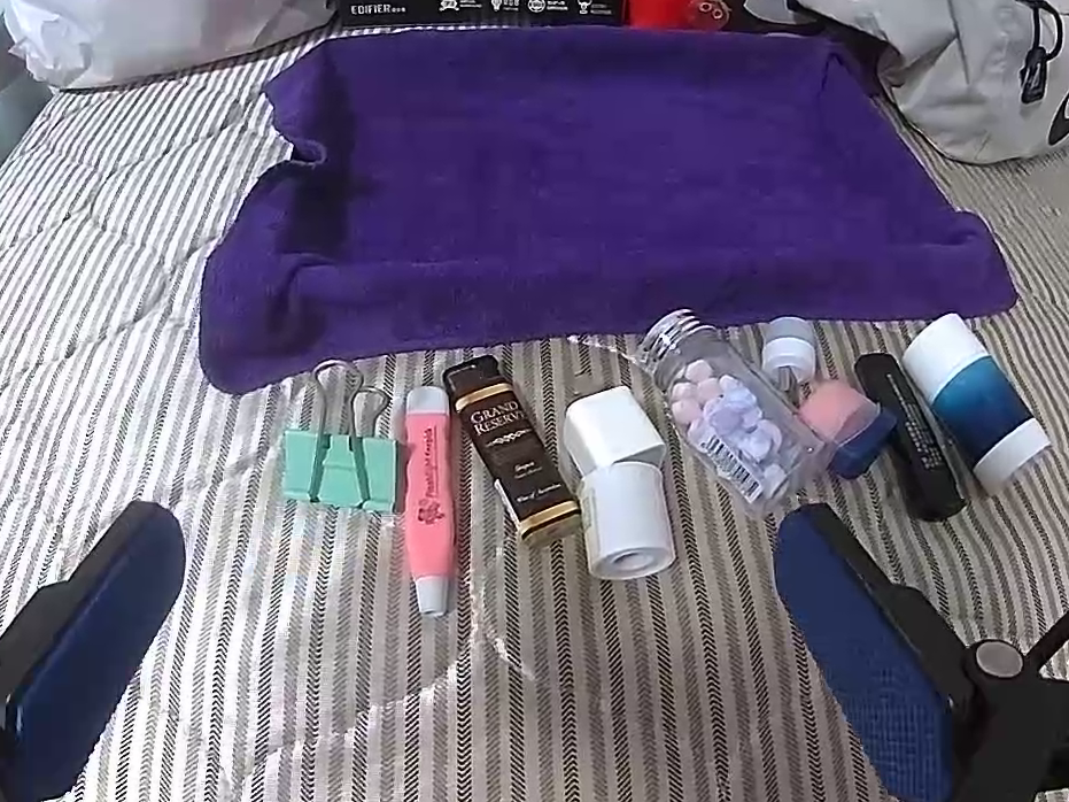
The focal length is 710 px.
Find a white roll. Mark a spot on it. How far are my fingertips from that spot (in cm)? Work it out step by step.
Where the fingertips would meet: at (480, 489), depth ≈ 13.1 cm
White roll: at (626, 521), depth ≈ 21.1 cm
Forward = object depth - fingertip depth = 21.1 - 13.1 = 8.0 cm
Right of the fingertips ≈ 4.6 cm
Down from the fingertips ≈ 3.3 cm
Straight-line distance = √(forward² + right² + down²) = √(8.0² + 4.6² + 3.3²) = 9.8 cm
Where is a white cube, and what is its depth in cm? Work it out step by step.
Location: (609, 429)
Edge pixels: (565, 438), (651, 423)
Size in pixels = √((651 - 565)² + (438 - 423)²) = 87 px
Physical size ≈ 3.0 cm
Distance = focal length × physical size / size in pixels = 710 × 3.0 / 87 = 24.5 cm
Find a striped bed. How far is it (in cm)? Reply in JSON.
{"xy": [322, 716], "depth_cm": 19.0}
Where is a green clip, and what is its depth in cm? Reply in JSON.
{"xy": [339, 469], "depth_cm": 24.9}
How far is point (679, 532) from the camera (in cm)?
23.4
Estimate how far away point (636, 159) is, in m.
0.372
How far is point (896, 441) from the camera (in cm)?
24.7
